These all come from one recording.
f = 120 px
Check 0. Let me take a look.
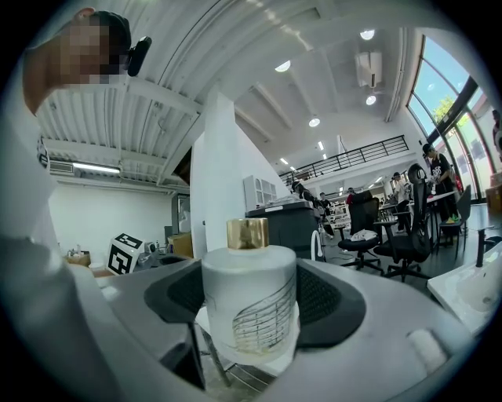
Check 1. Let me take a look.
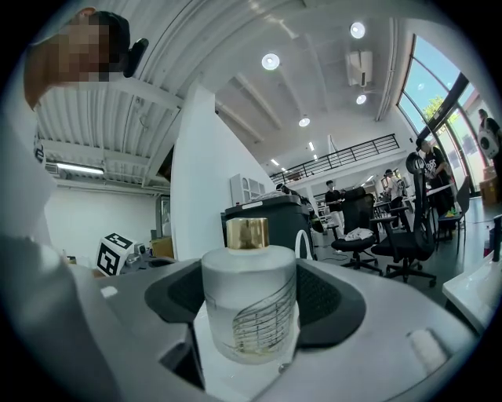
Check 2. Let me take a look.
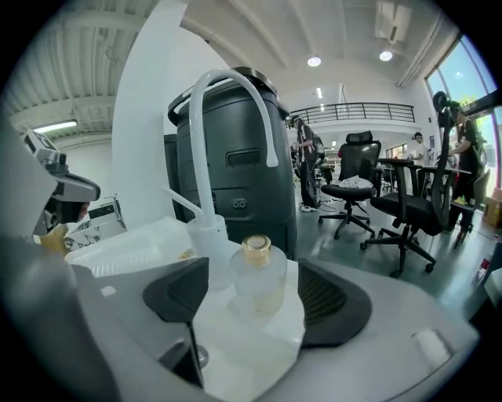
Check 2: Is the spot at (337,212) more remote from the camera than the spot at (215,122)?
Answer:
Yes.
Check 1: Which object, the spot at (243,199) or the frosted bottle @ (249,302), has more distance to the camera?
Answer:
The spot at (243,199).
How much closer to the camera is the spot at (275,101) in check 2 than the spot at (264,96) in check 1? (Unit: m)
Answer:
3.20 m.
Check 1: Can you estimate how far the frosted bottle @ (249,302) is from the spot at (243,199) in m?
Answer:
Approx. 1.82 m.
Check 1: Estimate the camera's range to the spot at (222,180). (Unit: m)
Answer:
Approx. 1.90 m.
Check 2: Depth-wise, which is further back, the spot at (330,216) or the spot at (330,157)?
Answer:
The spot at (330,157).
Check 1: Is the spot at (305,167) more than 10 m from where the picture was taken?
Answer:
No.
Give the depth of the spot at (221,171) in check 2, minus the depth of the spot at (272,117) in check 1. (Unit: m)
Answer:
-4.02 m.
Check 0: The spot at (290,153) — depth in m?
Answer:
Approx. 5.60 m.
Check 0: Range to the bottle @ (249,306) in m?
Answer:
Approx. 0.06 m.
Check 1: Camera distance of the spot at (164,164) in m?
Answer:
Approx. 1.91 m.
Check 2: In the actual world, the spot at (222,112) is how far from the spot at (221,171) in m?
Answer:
Approx. 0.20 m.
